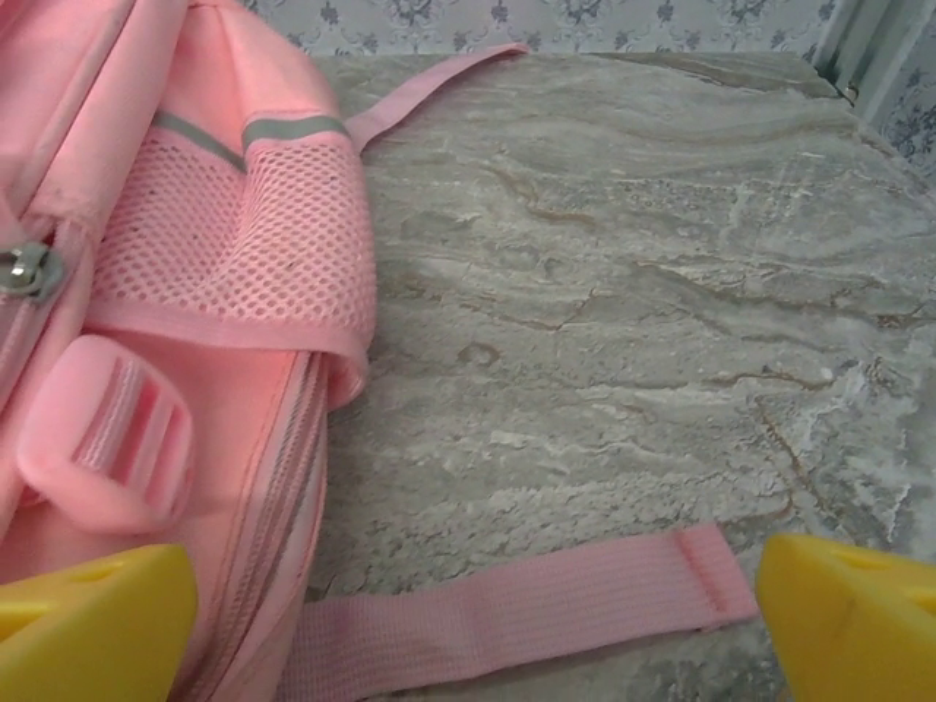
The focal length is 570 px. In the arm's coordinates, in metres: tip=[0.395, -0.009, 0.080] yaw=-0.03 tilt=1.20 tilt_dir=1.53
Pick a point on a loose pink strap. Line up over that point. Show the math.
Loose pink strap: at (514, 609)
Going straight down, the gripper lands at: (474, 673)
Gap right in the picture ~ 0.011 m
Gap up in the picture ~ 0.014 m
Picture right, in the arm's axes = (cos(yaw), sin(yaw)) = (cos(-0.03), sin(-0.03)) = (1.000, -0.030)
Picture up, in the arm's axes = (-sin(yaw), cos(yaw)) = (0.030, 1.000)
Move = gap right * picture right + gap up * picture up = 0.011 * (1.000, -0.030) + 0.014 * (0.030, 1.000) = (0.011, 0.014) m
Goal = tip + move = (0.395, -0.009) + (0.011, 0.014) = (0.406, 0.005) m
Distance to move = sqrt(0.011**2 + 0.014**2) = 0.018 m
Lined up already (within 0.02 m)? 0.018 < 0.02, so yes
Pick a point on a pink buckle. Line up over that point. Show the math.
Pink buckle: at (111, 438)
Going straight down, the gripper lands at: (474, 673)
Gap right in the picture ~ -0.068 m
Gap up in the picture ~ 0.023 m
Picture right, in the arm's axes = (cos(yaw), sin(yaw)) = (cos(-0.03), sin(-0.03)) = (1.000, -0.030)
Picture up, in the arm's axes = (-sin(yaw), cos(yaw)) = (0.030, 1.000)
Move = gap right * picture right + gap up * picture up = -0.068 * (1.000, -0.030) + 0.023 * (0.030, 1.000) = (-0.067, 0.025) m
Goal = tip + move = (0.395, -0.009) + (-0.067, 0.025) = (0.328, 0.016) m
Distance to move = sqrt((-0.067)**2 + 0.025**2) = 0.072 m
Lined up already (within 0.02 m)? 0.072 >= 0.02, so no
